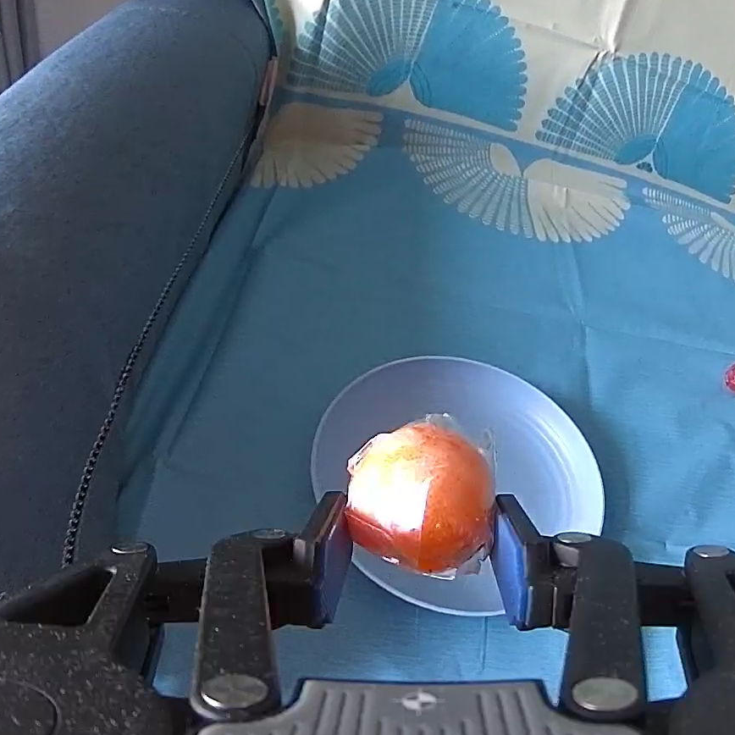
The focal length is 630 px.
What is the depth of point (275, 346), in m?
0.452
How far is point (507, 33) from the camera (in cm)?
60.6
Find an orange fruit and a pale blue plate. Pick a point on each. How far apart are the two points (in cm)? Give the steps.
Orange fruit: pixel (421, 487), depth ≈ 13.2 cm
Pale blue plate: pixel (543, 456), depth ≈ 43.5 cm
Difference across the image ≈ 9.4 cm
Depth difference = 43.5 - 13.2 = 30.3 cm
Total distance = √(difference across the image² + depth difference²) = √(9.4² + 30.3²) = 31.7 cm
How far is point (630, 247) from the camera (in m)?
0.639
